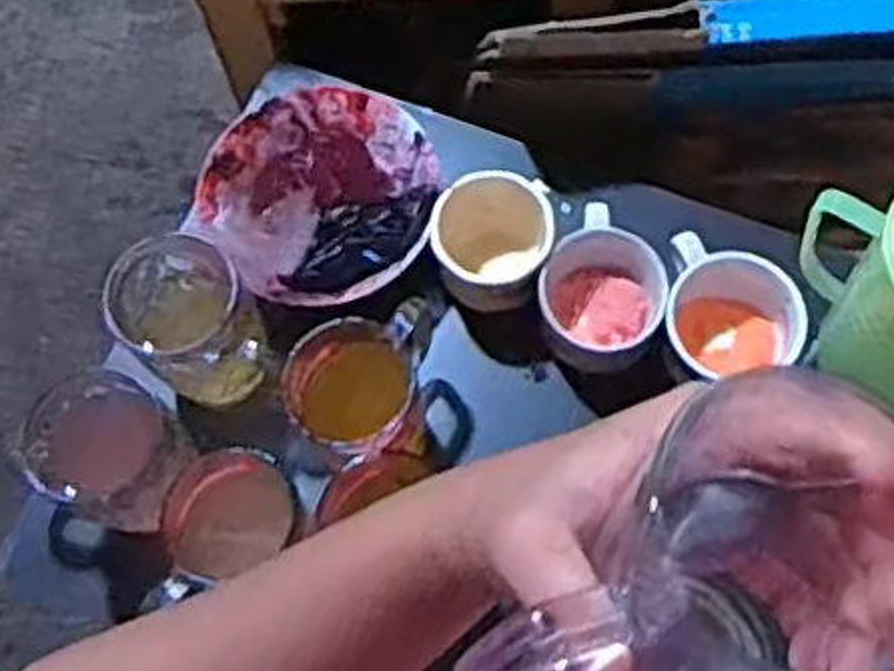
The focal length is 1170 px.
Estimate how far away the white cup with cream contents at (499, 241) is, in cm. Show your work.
Edges: (491, 169), (491, 313)
Physical span ~ 9.5 cm
Span in the image = 313 - 169 = 144 px
Distance from the camera = focal length * physical span / span in the image = 1170 * 9.5 / 144 = 77.2 cm
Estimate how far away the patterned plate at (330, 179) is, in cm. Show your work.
Edges: (194, 187), (441, 187)
Physical span ~ 16.4 cm
Span in the image = 441 - 194 = 247 px
Distance from the camera = focal length * physical span / span in the image = 1170 * 16.4 / 247 = 77.7 cm
